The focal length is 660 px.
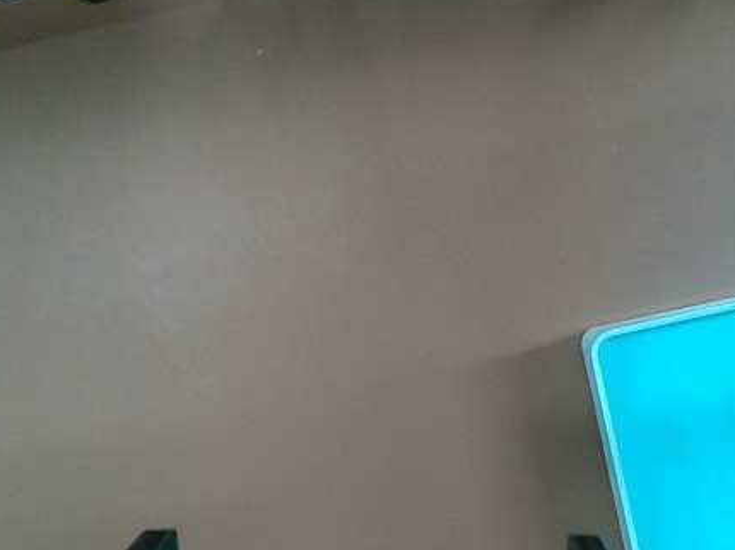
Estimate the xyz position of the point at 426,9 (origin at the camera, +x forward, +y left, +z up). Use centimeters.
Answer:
(51.3, -4.6, 20.3)

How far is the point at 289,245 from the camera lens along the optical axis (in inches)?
20.83

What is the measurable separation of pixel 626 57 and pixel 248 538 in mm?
479

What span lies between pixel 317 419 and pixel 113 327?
0.18 meters

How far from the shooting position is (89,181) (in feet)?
1.82

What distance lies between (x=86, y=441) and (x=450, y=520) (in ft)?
1.00

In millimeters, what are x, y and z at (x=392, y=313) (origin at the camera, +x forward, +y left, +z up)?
(516, -20, -30)

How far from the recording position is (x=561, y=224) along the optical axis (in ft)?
1.63

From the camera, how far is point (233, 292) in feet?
1.76

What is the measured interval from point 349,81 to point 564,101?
0.544ft

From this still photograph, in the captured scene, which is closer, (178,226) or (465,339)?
(465,339)

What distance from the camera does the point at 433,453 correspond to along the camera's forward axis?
51.1cm

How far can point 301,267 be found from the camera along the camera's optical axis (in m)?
0.53

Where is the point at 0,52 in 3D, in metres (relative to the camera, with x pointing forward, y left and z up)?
(0.567, 0.295, 0.179)

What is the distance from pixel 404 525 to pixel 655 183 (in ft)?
1.08

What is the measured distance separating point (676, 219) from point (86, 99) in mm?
473

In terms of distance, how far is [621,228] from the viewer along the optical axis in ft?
1.61

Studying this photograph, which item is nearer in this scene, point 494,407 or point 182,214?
point 494,407

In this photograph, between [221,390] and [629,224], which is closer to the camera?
[629,224]

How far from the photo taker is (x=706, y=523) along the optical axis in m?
0.48

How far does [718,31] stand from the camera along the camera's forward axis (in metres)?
0.48
